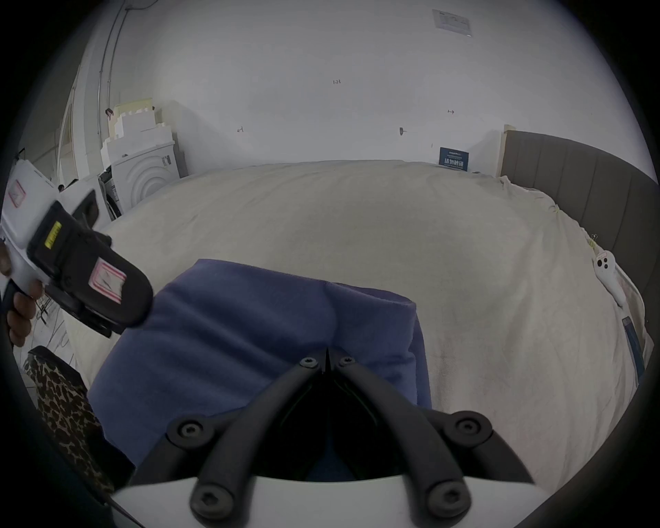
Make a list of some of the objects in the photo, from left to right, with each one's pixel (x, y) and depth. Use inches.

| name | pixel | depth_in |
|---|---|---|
| blue folded cloth | [217, 335] | 4.4 |
| dark blue box | [455, 159] | 32.8 |

